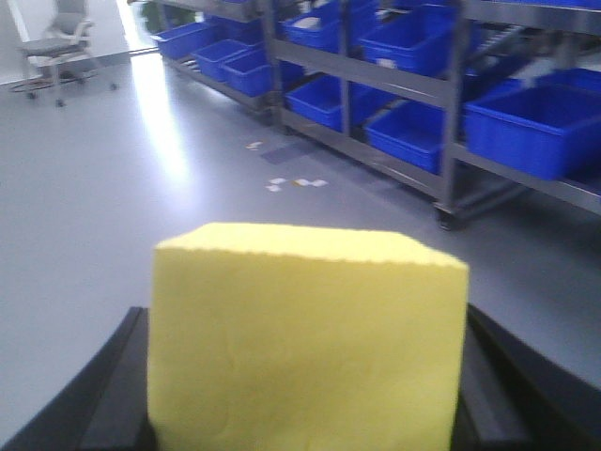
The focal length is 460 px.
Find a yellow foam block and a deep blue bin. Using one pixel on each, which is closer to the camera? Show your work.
Yellow foam block: pixel (301, 338), depth ≈ 8.2 cm
Deep blue bin: pixel (541, 132), depth ≈ 136.1 cm
Depths: 8.2 < 136.1
Answer: yellow foam block
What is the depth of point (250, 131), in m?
3.001
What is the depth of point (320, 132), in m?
2.490
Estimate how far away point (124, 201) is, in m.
2.323
